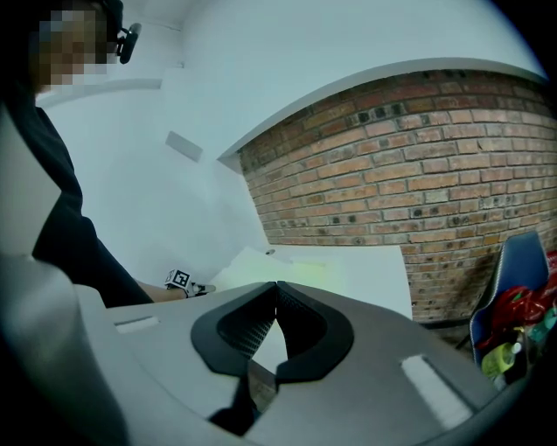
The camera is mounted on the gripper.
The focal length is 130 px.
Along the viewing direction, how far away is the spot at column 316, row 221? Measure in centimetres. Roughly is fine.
68 cm from the camera.
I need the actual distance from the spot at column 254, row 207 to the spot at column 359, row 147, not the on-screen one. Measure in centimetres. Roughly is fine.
roughly 70 cm
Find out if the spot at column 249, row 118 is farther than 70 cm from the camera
no
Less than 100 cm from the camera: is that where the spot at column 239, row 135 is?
yes
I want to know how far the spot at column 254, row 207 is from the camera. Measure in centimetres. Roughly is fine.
I'd estimate 90 cm.
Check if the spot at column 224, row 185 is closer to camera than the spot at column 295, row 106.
no
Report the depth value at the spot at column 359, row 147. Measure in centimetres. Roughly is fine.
The camera is 43 cm from the spot at column 359, row 147.
